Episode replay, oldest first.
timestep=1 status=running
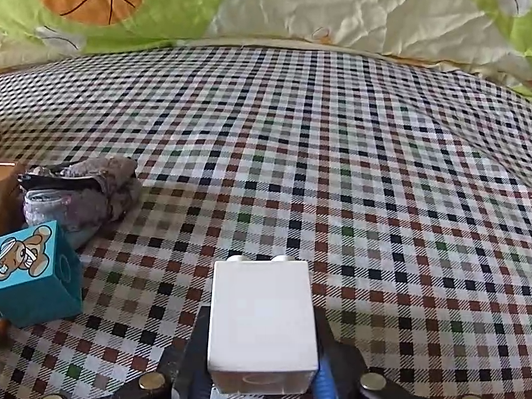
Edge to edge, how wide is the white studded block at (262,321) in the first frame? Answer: 0.031 m
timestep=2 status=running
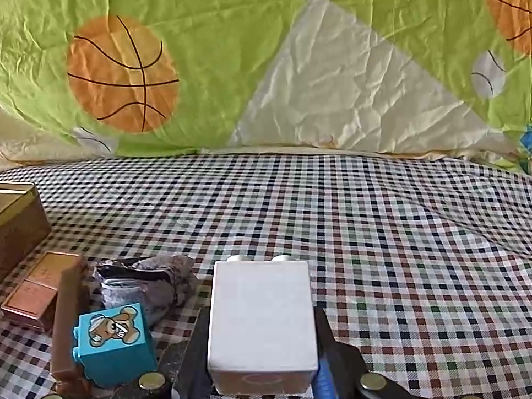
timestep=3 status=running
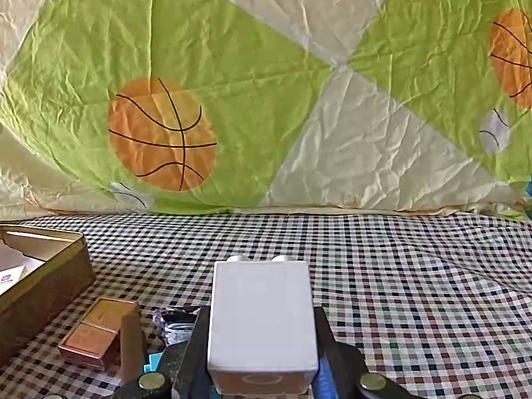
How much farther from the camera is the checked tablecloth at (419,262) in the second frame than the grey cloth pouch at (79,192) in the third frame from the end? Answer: 0.107 m
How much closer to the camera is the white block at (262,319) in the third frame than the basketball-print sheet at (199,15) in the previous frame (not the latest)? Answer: 0.233 m
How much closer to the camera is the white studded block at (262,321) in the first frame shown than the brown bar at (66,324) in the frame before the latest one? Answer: 0.075 m
